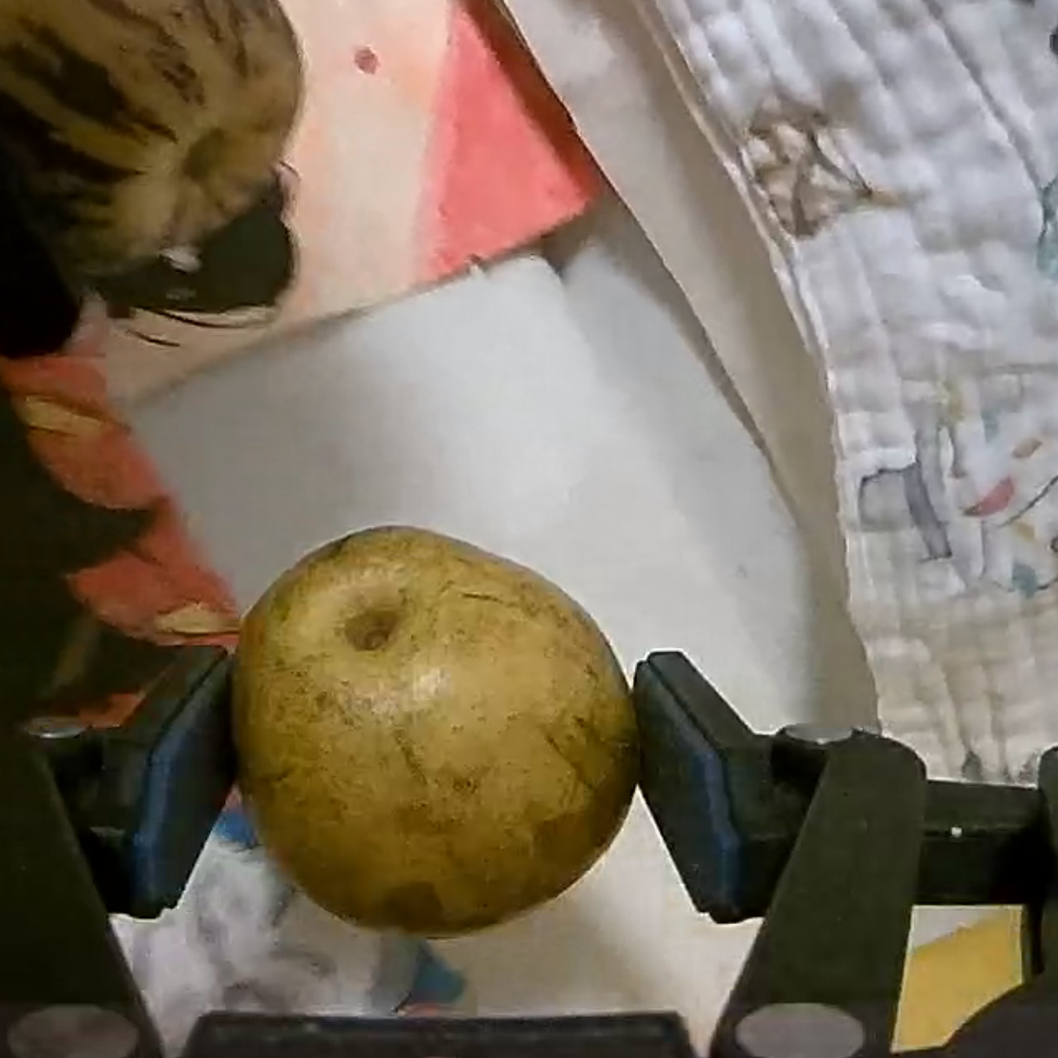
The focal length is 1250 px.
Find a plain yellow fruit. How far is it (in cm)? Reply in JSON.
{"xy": [428, 708], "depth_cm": 12.0}
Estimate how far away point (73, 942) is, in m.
0.065
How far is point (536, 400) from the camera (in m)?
0.305
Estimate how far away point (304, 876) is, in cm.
12.6
